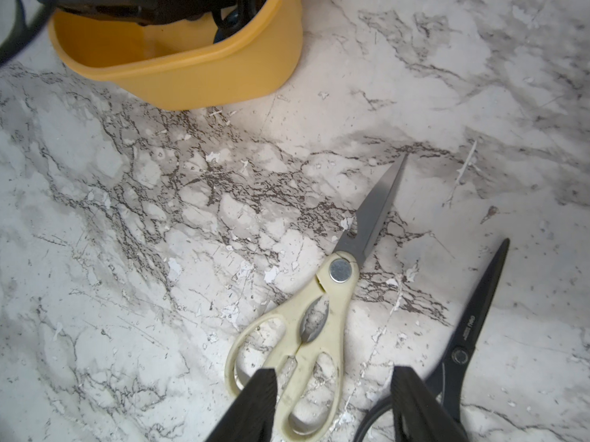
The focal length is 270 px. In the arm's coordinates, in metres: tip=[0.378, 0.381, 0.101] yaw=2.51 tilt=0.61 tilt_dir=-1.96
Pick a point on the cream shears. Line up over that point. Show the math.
Cream shears: at (314, 311)
Where the gripper would land: (346, 335)
Error right in the image ≈ -0.022 m
Error up in the image ≈ 0.013 m
Image right, in the arm's axes = (cos(yaw), sin(yaw)) = (cos(2.51), sin(2.51)) = (-0.807, 0.590)
Image up, in the arm's axes = (-sin(yaw), cos(yaw)) = (-0.590, -0.807)
Move = error right * image right + error up * image up = -0.022 * (-0.807, 0.590) + 0.013 * (-0.590, -0.807) = (0.010, -0.023) m
Target = tip + move = (0.378, 0.381) + (0.010, -0.023) = (0.388, 0.358) m
Distance to move = sqrt(0.010^2 + (-0.023)^2) = 0.025 m
Lined up before the move (within 0.02 m)? 0.025 >= 0.02, so no
